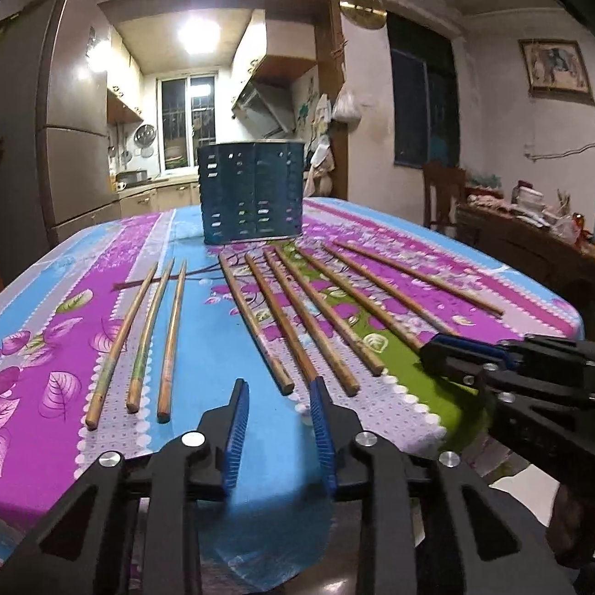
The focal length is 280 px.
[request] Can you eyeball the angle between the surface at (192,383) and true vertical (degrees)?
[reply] 90°
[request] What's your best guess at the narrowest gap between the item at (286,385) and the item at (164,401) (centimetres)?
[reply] 3.8 cm
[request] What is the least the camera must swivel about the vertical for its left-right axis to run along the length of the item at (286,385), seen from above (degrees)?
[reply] 68°
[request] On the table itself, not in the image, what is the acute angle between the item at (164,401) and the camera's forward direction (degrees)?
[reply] 17°
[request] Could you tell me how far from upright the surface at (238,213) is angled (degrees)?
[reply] 2°
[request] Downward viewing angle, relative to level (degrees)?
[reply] 28°
